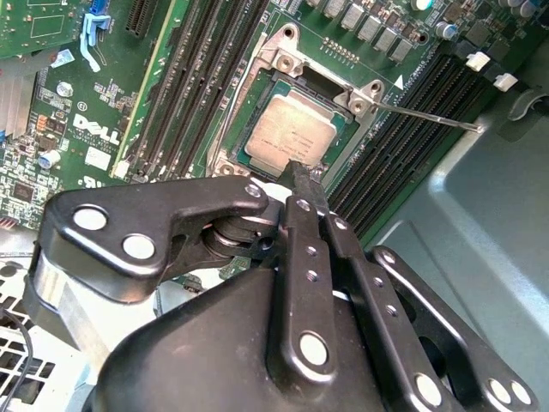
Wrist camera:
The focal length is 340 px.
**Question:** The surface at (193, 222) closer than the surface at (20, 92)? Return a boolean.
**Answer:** true

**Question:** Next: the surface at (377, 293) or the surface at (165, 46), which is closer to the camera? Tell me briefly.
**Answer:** Pretty sure it's the surface at (377, 293).

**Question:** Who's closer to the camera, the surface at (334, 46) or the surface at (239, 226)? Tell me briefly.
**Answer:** The surface at (239, 226), by the look of it.

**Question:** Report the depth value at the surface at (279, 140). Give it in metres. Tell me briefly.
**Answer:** Roughly 0.193m.

